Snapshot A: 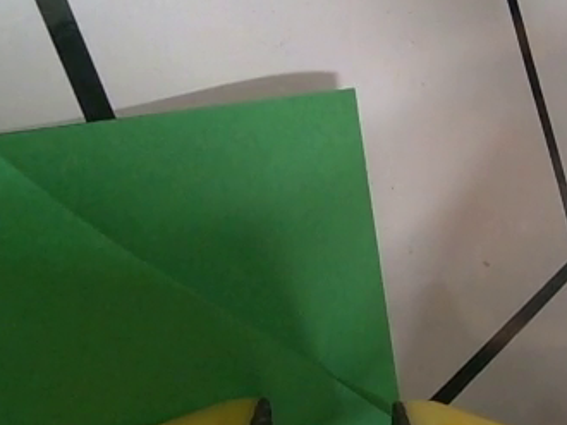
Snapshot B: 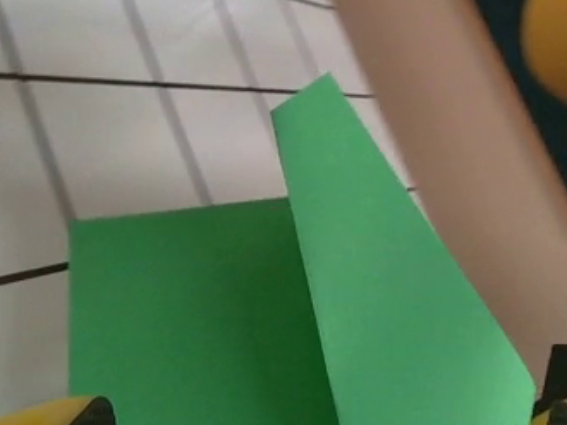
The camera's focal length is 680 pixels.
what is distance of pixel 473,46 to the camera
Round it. 69 centimeters
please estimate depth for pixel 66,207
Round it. 34 centimeters
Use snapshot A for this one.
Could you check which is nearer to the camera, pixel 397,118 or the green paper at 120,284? The green paper at 120,284
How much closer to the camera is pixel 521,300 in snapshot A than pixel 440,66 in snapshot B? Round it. 57 centimeters
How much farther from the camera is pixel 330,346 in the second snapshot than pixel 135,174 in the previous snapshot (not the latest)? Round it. 7 centimeters
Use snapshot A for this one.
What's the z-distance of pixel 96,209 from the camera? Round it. 9 centimeters
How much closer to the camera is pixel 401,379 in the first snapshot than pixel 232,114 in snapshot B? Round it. 35 centimeters
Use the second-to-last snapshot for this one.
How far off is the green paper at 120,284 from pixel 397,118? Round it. 6 centimeters
